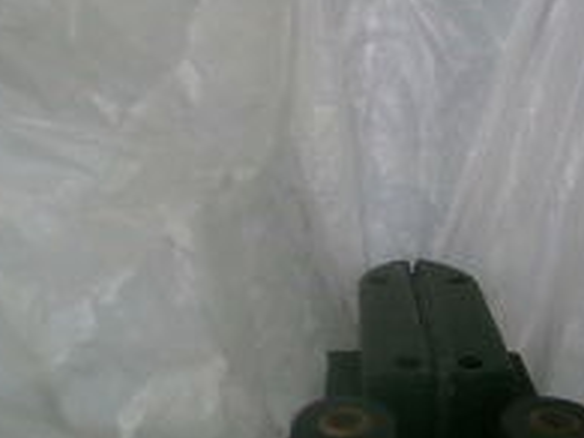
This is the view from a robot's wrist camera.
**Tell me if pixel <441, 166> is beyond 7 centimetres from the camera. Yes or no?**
Yes

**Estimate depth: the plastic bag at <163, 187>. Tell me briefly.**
I'd say 13.6 centimetres.

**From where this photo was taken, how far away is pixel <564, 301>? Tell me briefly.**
It's roughly 14.7 centimetres from the lens.

